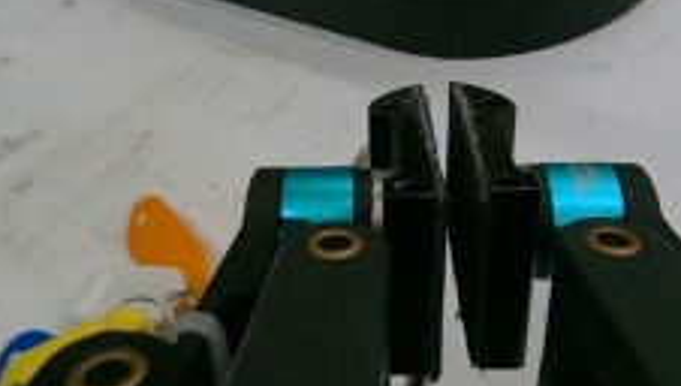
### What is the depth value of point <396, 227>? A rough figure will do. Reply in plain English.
Approximately 0.09 m.

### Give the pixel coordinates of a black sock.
This image doesn't seem to have a black sock in it.

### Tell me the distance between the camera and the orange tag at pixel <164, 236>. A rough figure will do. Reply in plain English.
About 0.21 m.

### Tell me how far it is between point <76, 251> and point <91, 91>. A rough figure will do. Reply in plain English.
Looks like 0.10 m.

